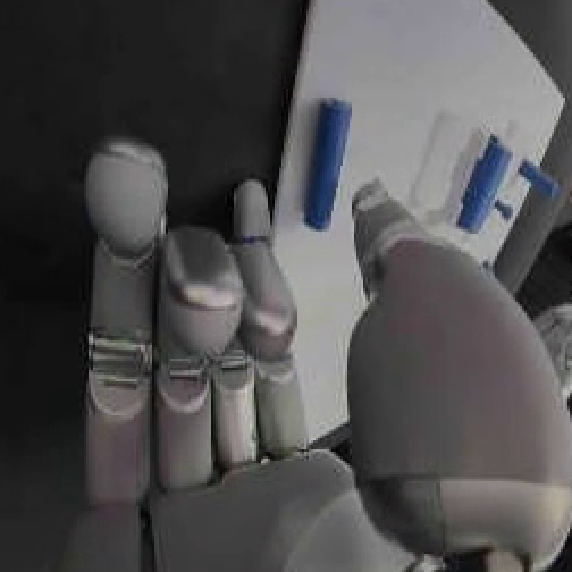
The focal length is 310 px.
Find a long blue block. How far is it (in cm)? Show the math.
Pixel: (486, 180)
Edge pixels: (465, 231), (501, 143)
Apparent size = sqrt((501 - 465)**2 + (231 - 143)**2) = 95 px
True size ~ 6.0 cm
Distance = focal length * true size / apparent size = 310 * 6.0 / 95 = 19.6 cm
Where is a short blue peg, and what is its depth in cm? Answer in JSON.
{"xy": [325, 164], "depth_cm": 13.1}
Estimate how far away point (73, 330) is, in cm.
12.2
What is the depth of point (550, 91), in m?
0.249
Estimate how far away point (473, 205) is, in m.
0.206
